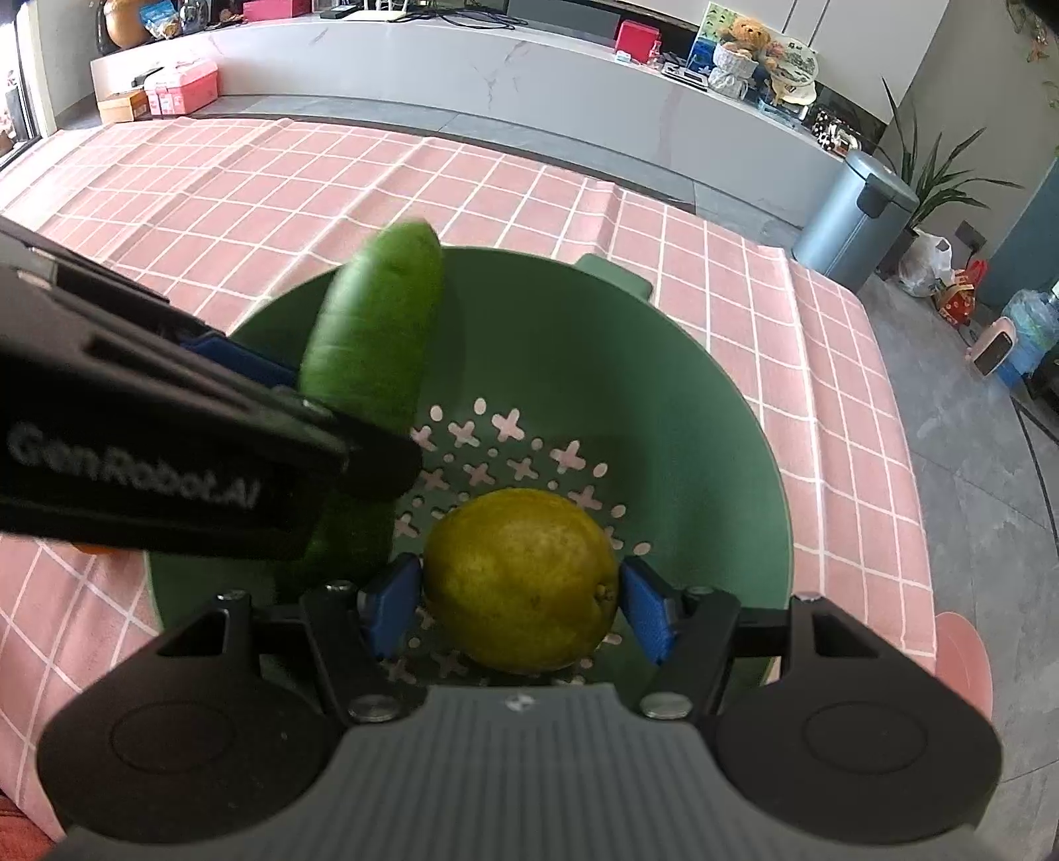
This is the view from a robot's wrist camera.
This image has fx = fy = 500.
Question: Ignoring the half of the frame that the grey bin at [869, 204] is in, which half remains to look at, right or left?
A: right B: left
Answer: B

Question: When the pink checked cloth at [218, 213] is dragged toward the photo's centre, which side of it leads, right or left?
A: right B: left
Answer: A

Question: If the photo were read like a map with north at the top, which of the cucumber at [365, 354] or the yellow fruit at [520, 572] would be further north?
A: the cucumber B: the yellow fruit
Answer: A

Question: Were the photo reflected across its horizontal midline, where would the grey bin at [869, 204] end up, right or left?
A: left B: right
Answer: B

